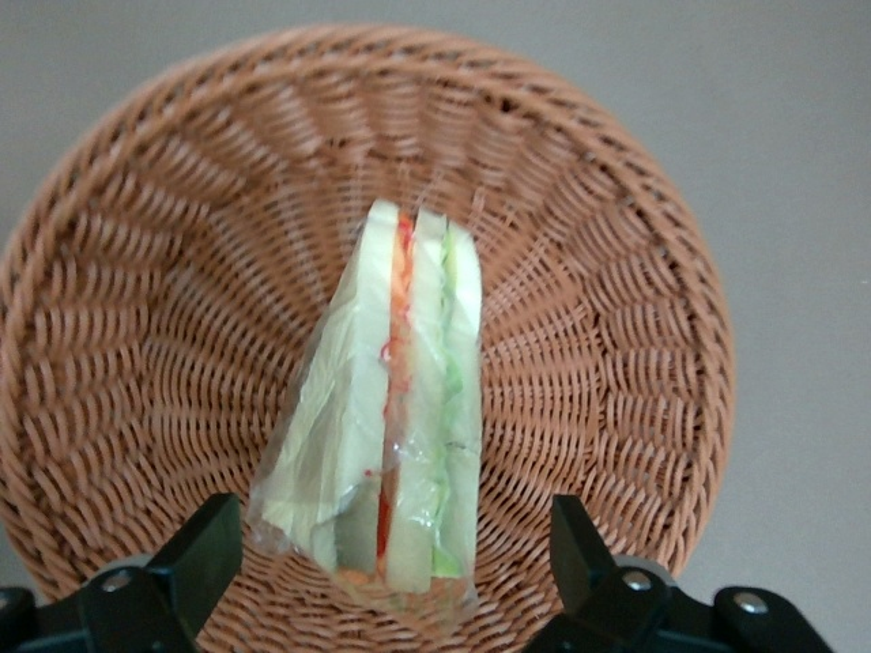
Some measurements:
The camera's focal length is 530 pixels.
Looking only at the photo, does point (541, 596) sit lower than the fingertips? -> yes
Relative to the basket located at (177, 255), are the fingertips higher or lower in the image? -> lower
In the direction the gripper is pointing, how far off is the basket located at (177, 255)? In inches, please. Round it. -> 3
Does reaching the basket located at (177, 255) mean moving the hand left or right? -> left
